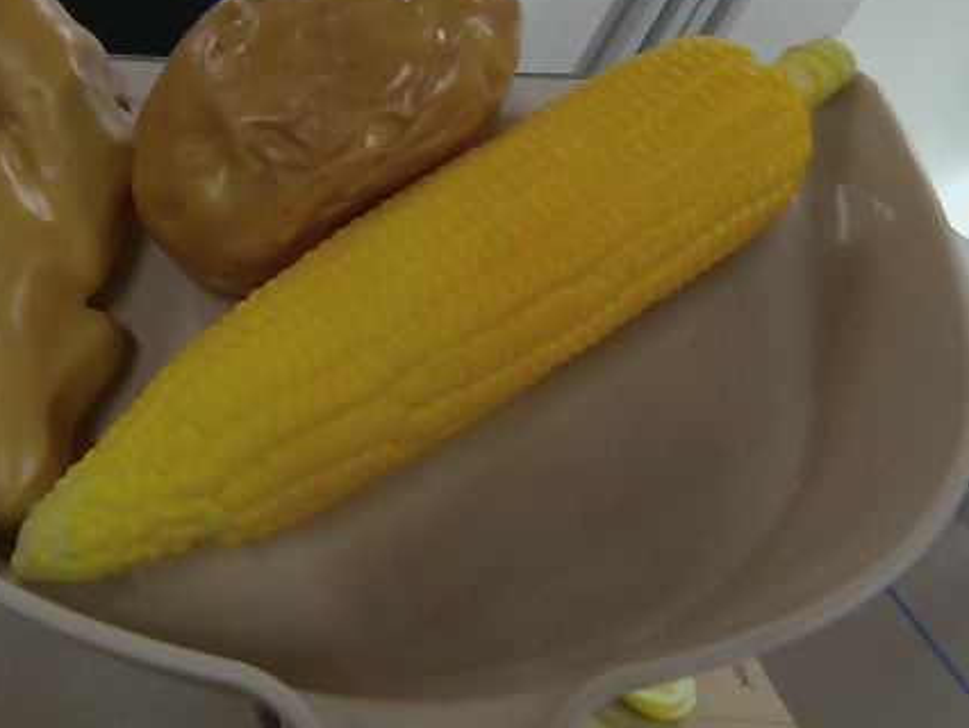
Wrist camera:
Work out how long the corn near 449,299 is.
a) 17.3 centimetres
b) 10.6 centimetres

a)

Width of the corn near 449,299 please.
a) 2.2 centimetres
b) 1.3 centimetres
c) 3.8 centimetres

c)

how far away is the corn near 449,299 from the potato near 358,62
a) 2.8 centimetres
b) 4.3 centimetres
c) 1.1 centimetres
d) 1.8 centimetres

b)

